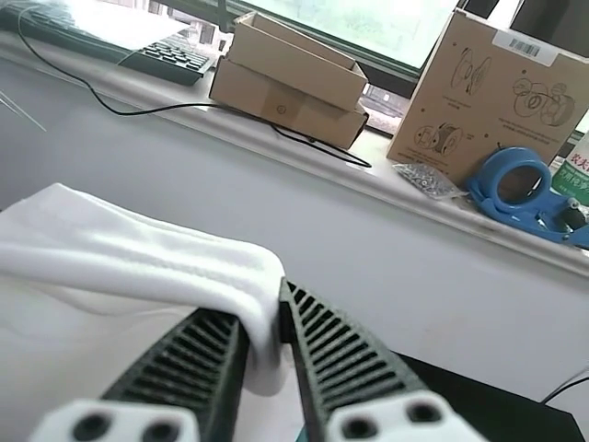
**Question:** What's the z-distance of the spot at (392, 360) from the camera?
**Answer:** The distance from the camera to the spot at (392, 360) is 9.2 centimeters.

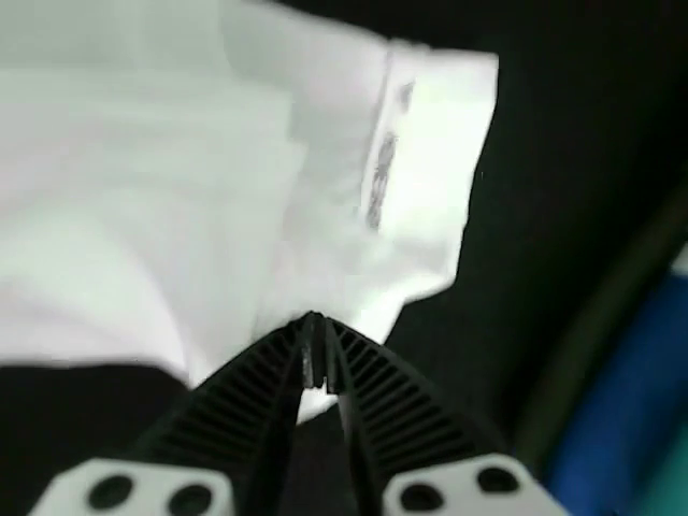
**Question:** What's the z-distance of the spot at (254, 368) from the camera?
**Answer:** The distance from the camera to the spot at (254, 368) is 10.6 centimeters.

